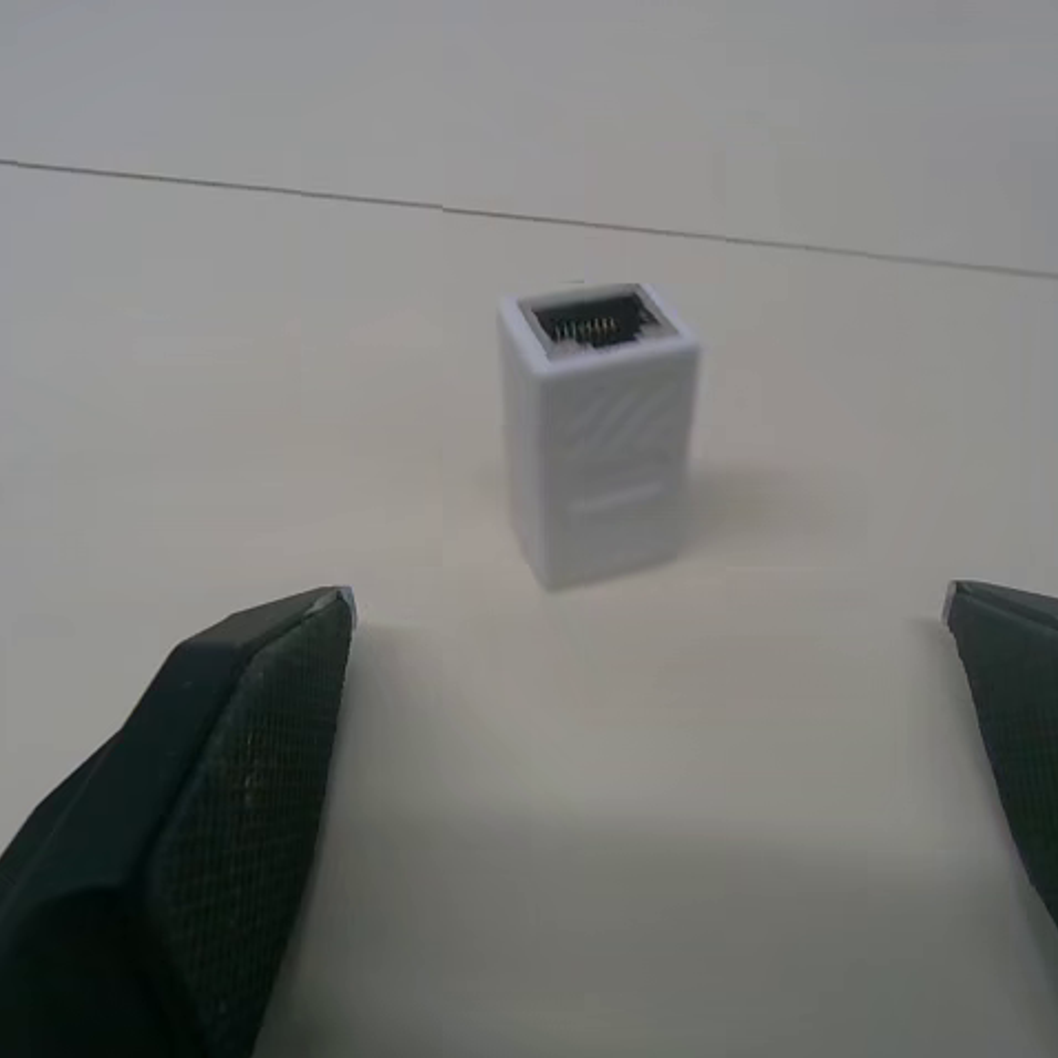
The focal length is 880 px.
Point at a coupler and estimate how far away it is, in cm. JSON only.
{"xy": [600, 432], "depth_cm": 10.6}
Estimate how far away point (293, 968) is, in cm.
8.8
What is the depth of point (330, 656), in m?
0.091
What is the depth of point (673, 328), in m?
0.104
